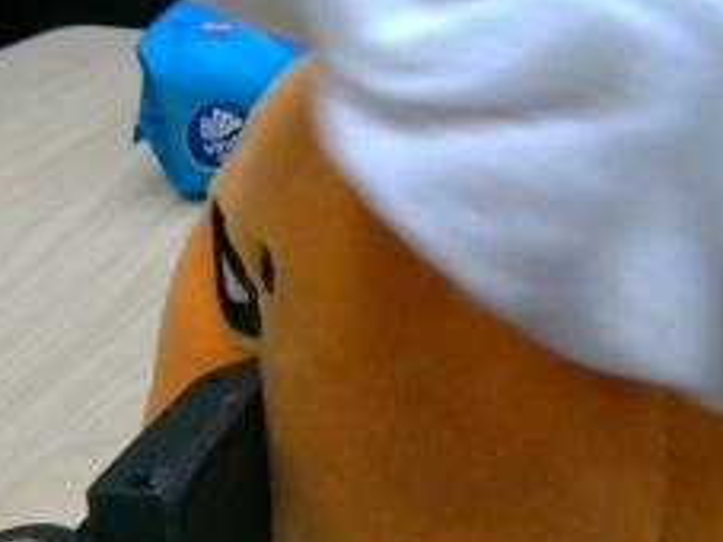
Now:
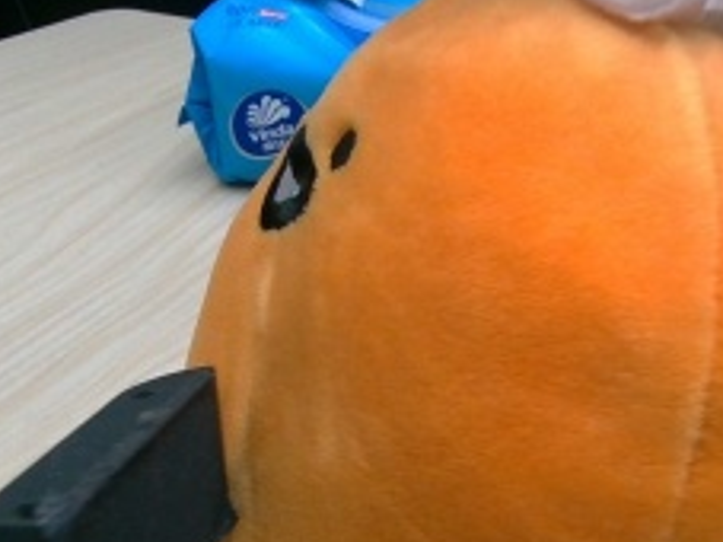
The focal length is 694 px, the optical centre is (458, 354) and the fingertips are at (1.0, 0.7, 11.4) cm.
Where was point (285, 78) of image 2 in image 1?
[232, 89]
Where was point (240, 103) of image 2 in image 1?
[192, 117]
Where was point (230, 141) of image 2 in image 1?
[186, 156]
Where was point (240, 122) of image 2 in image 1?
[193, 136]
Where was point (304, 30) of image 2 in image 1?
[248, 40]
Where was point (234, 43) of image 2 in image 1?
[180, 58]
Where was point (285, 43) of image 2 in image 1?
[230, 54]
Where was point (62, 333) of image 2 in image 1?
[29, 359]
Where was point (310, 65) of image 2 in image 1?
[256, 75]
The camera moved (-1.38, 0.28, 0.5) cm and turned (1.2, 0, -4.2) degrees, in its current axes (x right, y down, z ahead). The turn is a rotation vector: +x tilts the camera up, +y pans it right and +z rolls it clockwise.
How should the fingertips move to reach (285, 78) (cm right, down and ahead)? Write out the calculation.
Same point in image 1: (232, 89)
Lens distortion: small
Corrected for the turn = (232, 89) rotated by (-1.2, 0, 4.2) degrees = (253, 90)
Disparity in x = 253 - 285 = -32 px
Pixels from centre = 253 - 458 = -205 px
Depth = (focal length * move right - pixels from centre * move ahead) / disparity = (694 * (-1.38) - (-205) * 0.5) / (-32) = (-957.72 - (-102.5)) / (-32) = -855.22 / (-32) = 26.7 cm
Right of the camera = (x - centre x) * depth / focal length = (285 - 458) * 26.7 / 694 = -6.7 cm
Down from the camera = (y - centre y) * depth / focal length = (78 - 354) * 26.7 / 694 = -10.6 cm
From the fingertips = (right, down, depth) - fingertips = (-6.7, -10.6, 26.7) - (1.0, 0.7, 11.4) = (-7.7, -11.3, 15.3) cm
If I closed now, would that point be between the fingertips? no
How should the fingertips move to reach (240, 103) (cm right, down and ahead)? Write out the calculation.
Same point in image 1: (192, 117)
Lens distortion: small
Corrected for the turn = (192, 117) rotated by (-1.2, 0, 4.2) degrees = (211, 114)
Disparity in x = 211 - 240 = -29 px
Pixels from centre = 211 - 458 = -247 px
Depth = (focal length * move right - pixels from centre * move ahead) / disparity = (694 * (-1.38) - (-247) * 0.5) / (-29) = (-957.72 - (-123.5)) / (-29) = -834.22 / (-29) = 28.8 cm
Right of the camera = (x - centre x) * depth / focal length = (240 - 458) * 28.8 / 694 = -9.0 cm
Down from the camera = (y - centre y) * depth / focal length = (103 - 354) * 28.8 / 694 = -10.4 cm
From the fingertips = (right, down, depth) - fingertips = (-9.0, -10.4, 28.8) - (1.0, 0.7, 11.4) = (-10.0, -11.1, 17.4) cm
If I closed now, would that point be between the fingertips? no
